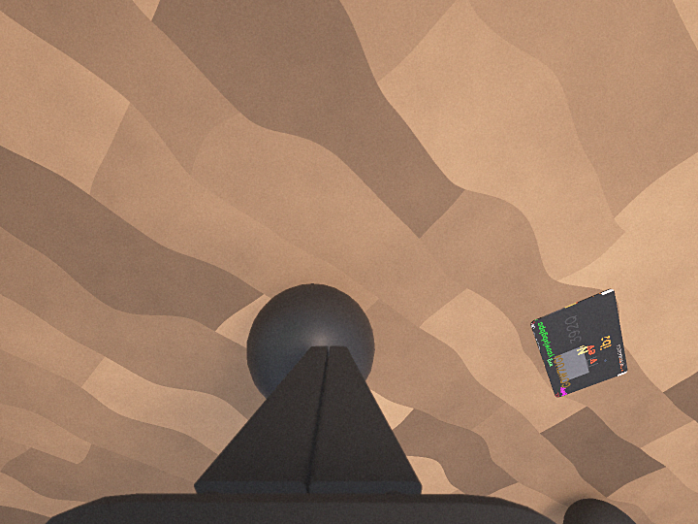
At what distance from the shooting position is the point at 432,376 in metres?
0.23

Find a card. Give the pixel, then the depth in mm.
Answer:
(582,343), 219 mm

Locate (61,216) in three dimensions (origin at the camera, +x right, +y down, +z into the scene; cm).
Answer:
(-15.0, -2.3, 16.3)

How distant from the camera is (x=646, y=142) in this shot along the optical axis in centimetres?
15.8

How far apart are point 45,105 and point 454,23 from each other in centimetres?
18.3

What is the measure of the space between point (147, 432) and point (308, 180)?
235mm

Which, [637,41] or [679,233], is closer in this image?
[637,41]

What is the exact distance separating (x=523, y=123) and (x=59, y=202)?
0.771ft

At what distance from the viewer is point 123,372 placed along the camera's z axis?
0.21m

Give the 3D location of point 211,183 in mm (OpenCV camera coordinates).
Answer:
(-70, -40, 159)

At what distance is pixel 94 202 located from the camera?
0.16m

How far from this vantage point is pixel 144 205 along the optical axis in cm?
16.2

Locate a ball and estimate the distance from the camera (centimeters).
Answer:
(303, 329), 13.7 centimeters

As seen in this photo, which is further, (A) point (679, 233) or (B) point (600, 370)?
(B) point (600, 370)

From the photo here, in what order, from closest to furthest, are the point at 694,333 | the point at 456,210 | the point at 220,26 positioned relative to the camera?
the point at 220,26 < the point at 456,210 < the point at 694,333

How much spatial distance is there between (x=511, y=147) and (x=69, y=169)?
21.8 centimetres

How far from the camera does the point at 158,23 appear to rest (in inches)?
5.05

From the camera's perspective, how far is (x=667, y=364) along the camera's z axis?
23.3 cm

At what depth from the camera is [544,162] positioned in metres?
0.16
